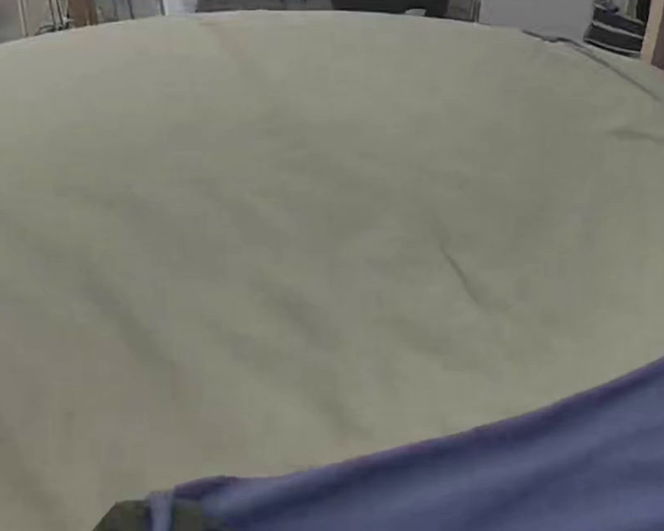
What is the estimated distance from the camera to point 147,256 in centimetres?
24.6

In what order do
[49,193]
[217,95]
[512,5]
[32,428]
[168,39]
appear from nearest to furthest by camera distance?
[32,428], [49,193], [217,95], [168,39], [512,5]

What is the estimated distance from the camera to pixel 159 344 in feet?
0.663

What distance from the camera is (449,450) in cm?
16.8

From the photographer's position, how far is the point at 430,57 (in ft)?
2.020

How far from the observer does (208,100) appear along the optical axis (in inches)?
16.42

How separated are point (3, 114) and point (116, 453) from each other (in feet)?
1.324

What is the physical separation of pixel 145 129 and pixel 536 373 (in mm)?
333

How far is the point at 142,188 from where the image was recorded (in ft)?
0.968

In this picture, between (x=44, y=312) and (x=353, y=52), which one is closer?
(x=44, y=312)

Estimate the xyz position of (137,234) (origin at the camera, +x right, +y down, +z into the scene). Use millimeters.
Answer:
(-113, -20, 258)

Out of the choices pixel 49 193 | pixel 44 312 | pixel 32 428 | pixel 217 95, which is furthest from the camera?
pixel 217 95

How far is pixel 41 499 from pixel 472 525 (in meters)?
0.160

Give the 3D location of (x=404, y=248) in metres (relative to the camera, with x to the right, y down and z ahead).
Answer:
(0.044, -0.010, 0.285)

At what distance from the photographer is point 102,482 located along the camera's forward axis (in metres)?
0.148

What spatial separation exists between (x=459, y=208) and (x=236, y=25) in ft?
1.654

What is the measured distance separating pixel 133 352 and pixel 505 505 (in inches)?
6.67

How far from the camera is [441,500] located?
0.503 feet

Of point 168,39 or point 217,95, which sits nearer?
point 217,95

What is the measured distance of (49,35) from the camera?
2.019 ft

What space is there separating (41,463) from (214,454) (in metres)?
0.070

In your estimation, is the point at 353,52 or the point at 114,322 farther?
the point at 353,52

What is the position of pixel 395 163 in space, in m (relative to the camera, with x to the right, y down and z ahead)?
(0.052, -0.077, 0.364)
